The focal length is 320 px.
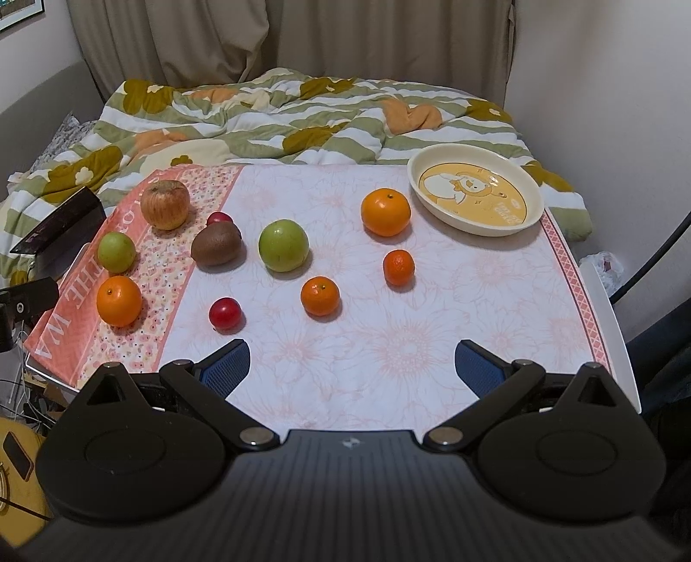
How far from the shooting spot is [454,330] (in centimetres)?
30.2

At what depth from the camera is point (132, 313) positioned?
285 millimetres

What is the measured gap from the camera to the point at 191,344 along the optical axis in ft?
0.944

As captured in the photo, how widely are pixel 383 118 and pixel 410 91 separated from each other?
40.1 centimetres

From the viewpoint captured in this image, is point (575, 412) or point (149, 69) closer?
point (575, 412)

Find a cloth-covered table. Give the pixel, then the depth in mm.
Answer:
[432, 346], 291 mm

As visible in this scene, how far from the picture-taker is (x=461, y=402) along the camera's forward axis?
10.00 inches

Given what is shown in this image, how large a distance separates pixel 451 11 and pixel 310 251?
143.8 centimetres

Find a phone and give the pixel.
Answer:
[17, 458]

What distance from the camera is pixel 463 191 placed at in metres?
0.434

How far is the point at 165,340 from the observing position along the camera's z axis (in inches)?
11.39

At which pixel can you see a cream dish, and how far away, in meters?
(475, 195), 0.431 meters

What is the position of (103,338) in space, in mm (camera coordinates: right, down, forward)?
(-281, 83, 283)

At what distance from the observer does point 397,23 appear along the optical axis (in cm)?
113.6

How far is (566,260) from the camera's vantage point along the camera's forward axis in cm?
34.4

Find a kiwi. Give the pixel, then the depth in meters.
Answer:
(216, 244), 0.330 meters

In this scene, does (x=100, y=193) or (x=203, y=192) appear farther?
(x=100, y=193)

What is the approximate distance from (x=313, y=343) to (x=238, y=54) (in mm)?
1428

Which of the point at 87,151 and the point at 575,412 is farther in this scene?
the point at 87,151

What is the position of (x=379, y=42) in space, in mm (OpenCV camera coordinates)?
(136, -1026, 1224)
